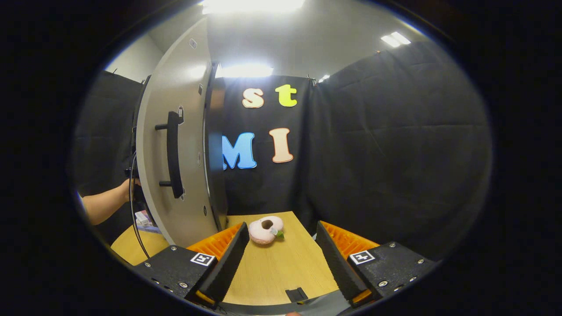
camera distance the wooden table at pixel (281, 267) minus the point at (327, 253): 29.7 cm
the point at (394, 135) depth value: 50.7 cm
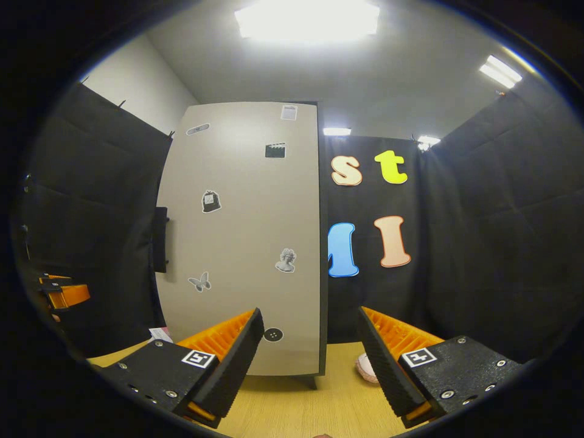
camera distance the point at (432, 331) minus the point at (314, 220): 25.4 cm
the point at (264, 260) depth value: 35.6 cm
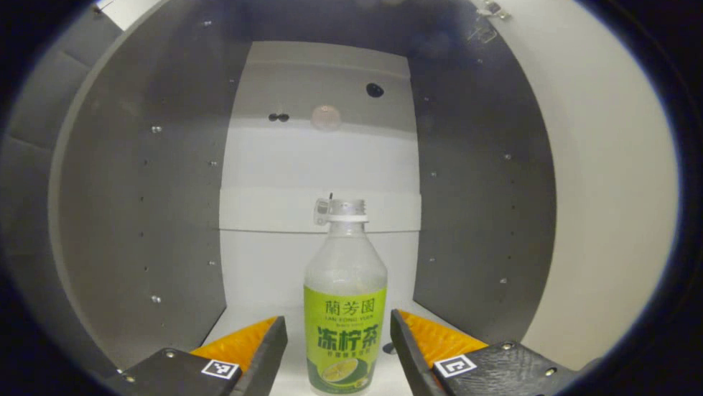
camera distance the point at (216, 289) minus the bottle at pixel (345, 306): 15.9 cm
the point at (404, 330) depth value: 11.4 cm
